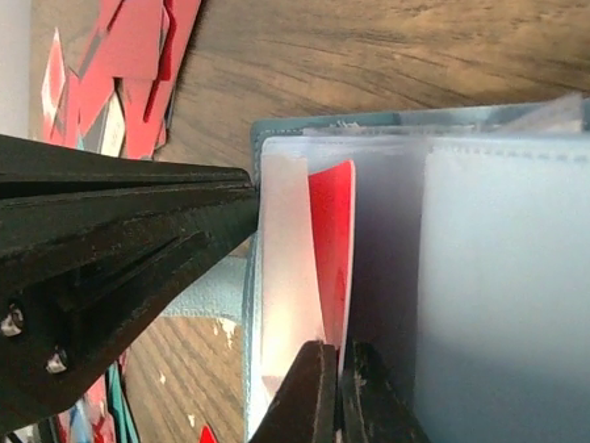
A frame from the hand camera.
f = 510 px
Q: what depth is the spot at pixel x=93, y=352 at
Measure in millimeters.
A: That's 140 millimeters.
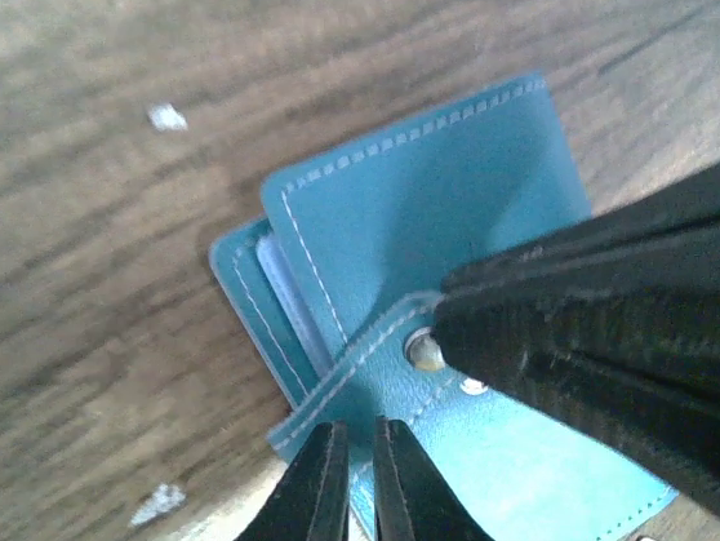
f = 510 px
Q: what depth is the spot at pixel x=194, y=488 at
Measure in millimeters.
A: That's 101 millimeters.
